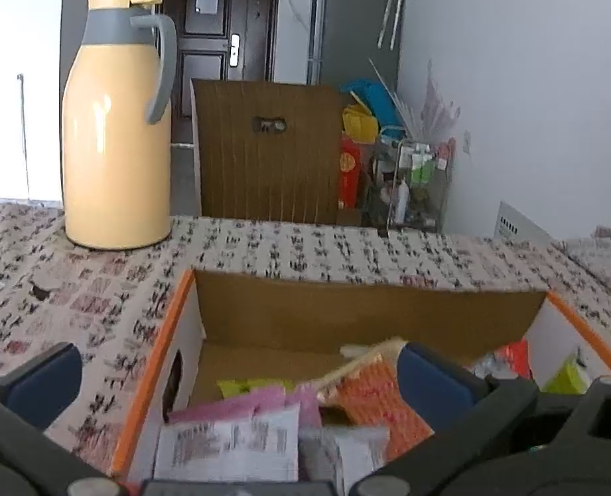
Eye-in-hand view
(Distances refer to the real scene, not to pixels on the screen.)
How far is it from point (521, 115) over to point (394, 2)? roughly 1.7 m
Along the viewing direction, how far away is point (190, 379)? roughly 0.3 m
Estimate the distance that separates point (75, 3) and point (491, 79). roughly 2.3 m
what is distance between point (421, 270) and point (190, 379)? roughly 0.4 m
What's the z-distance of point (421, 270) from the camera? roughly 0.6 m
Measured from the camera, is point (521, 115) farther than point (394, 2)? nope
